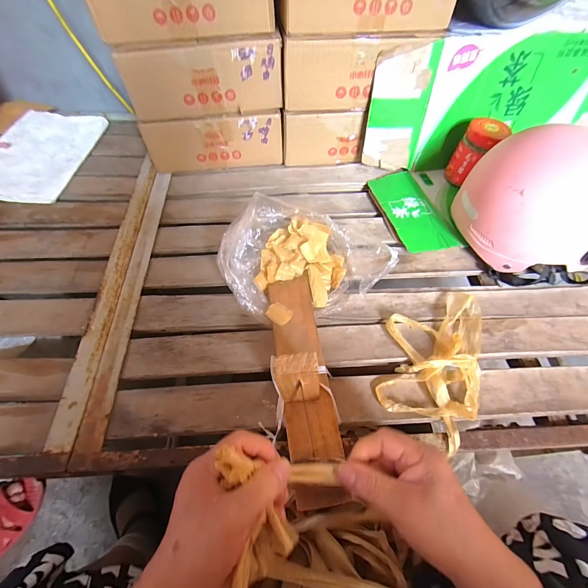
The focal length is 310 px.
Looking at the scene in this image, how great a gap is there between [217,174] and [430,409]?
0.583 m

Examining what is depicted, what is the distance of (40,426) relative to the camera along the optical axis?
1.274ft

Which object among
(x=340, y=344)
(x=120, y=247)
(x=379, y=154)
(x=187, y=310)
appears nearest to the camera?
(x=340, y=344)

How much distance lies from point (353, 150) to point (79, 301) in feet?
1.841

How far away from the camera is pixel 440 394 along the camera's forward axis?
0.375 meters

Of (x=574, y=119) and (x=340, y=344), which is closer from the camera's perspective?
(x=340, y=344)

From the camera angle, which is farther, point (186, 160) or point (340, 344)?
point (186, 160)

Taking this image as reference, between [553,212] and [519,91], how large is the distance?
12.28 inches

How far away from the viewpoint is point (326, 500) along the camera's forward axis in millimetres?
317

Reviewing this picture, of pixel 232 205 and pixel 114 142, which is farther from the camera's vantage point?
pixel 114 142

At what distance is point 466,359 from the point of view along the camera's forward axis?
39.0 centimetres

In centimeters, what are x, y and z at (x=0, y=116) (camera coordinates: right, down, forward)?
(-73.8, -44.5, 77.3)

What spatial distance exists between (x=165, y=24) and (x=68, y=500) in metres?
0.894

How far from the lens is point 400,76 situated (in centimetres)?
51.5

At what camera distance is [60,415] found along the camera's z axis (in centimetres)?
38.5

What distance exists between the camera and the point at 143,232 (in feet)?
1.840

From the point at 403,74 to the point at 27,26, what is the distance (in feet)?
2.806

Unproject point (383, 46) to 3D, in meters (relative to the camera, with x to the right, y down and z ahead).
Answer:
(0.142, -0.392, 0.487)

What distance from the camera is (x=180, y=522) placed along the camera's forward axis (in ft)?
0.728

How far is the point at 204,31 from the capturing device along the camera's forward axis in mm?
473

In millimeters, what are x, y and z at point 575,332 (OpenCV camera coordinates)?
(404, 55, 441)

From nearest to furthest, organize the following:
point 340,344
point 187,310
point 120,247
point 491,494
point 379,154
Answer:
point 340,344, point 187,310, point 120,247, point 379,154, point 491,494

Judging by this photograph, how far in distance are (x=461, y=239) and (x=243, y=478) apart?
49.2 centimetres
